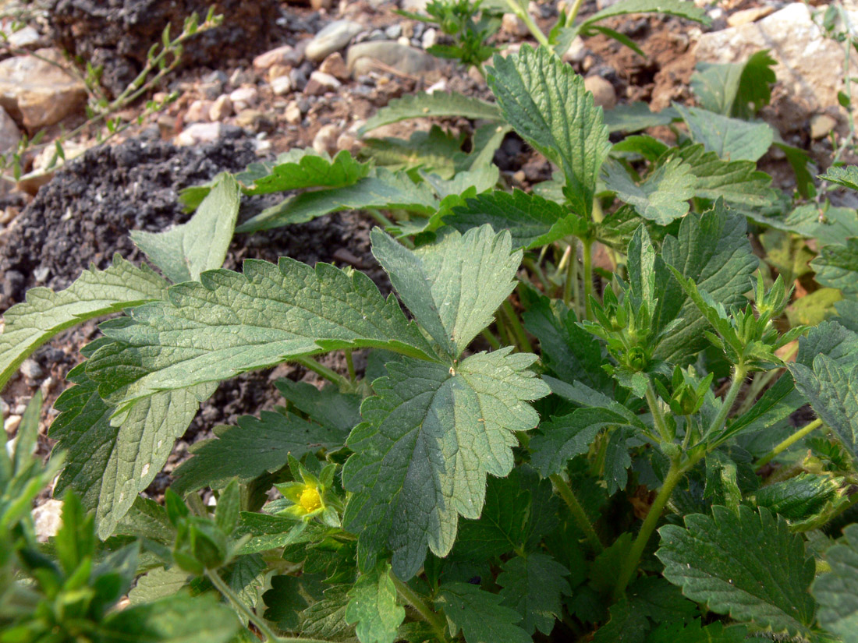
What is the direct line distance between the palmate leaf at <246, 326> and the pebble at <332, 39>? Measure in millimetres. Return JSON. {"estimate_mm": 190}
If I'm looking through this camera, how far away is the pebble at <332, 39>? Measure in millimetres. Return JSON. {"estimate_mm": 322}
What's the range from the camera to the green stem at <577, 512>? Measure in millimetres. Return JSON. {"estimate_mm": 172}
